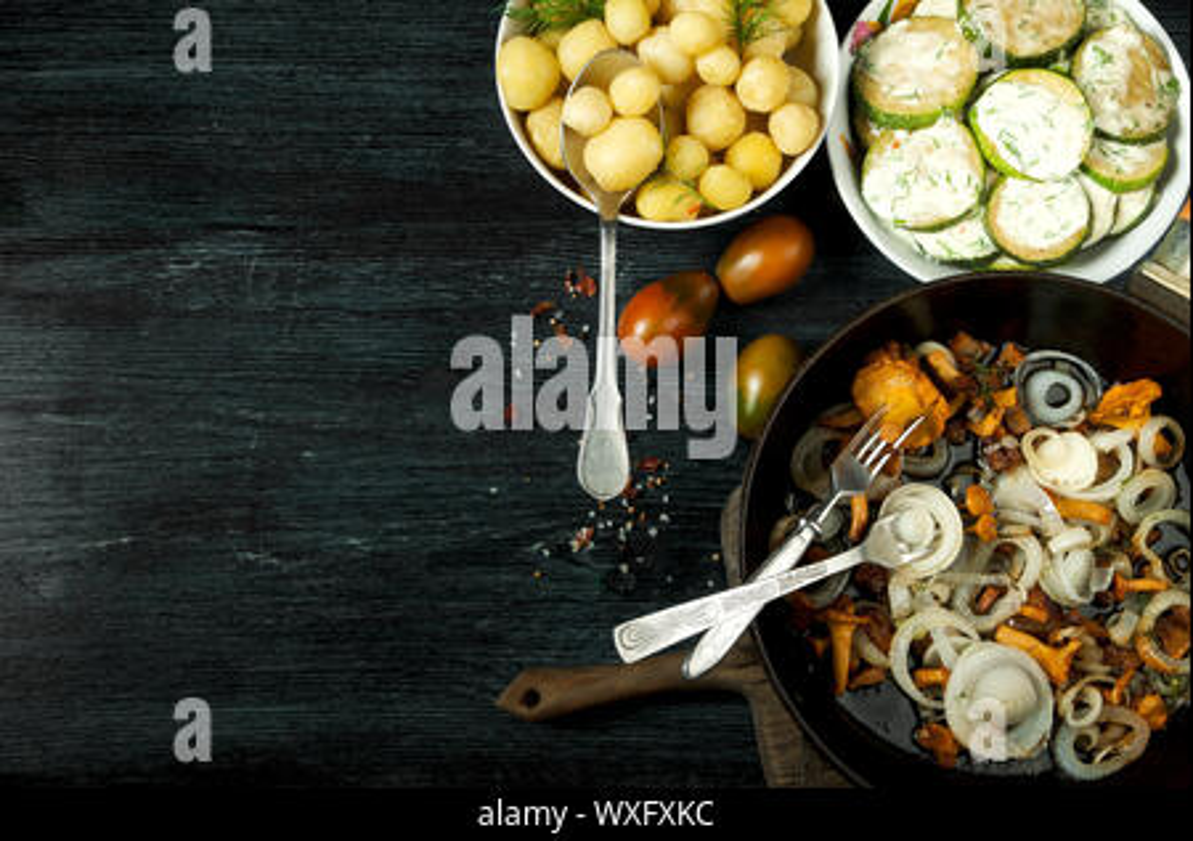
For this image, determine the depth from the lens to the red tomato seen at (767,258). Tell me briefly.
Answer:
Estimated at 30.4 inches.
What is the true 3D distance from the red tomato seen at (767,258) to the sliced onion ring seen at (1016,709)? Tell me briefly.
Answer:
I get 9.2 inches.
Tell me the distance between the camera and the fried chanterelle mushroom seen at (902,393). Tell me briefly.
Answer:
The depth is 28.5 inches.
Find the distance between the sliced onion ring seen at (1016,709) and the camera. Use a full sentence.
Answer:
The camera is 28.2 inches from the sliced onion ring seen at (1016,709).
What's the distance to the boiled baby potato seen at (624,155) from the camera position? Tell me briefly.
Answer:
28.4 inches, roughly.
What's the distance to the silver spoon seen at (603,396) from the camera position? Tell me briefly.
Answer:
Approximately 30.0 inches.
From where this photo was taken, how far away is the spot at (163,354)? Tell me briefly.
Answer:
31.9 inches.
